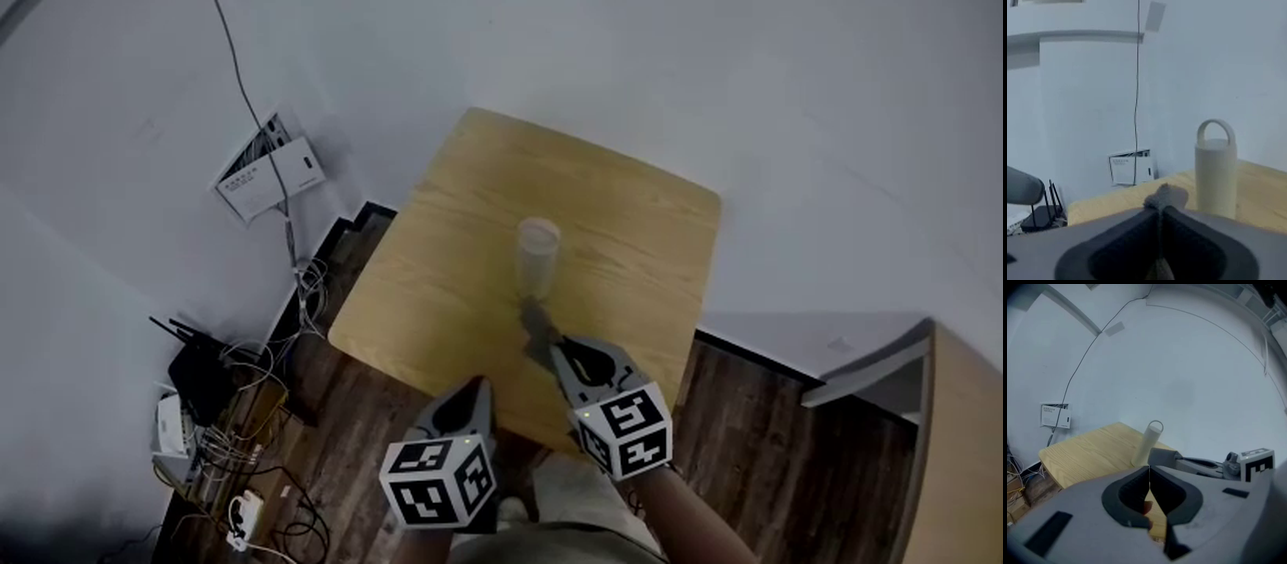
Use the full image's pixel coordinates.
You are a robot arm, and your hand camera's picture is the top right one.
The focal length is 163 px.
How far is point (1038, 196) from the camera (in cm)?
11.2
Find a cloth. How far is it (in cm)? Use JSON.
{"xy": [1164, 197], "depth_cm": 11.1}
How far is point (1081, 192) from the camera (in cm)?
97.5
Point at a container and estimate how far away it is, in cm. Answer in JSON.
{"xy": [1216, 170], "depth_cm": 20.3}
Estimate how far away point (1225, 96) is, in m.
0.64
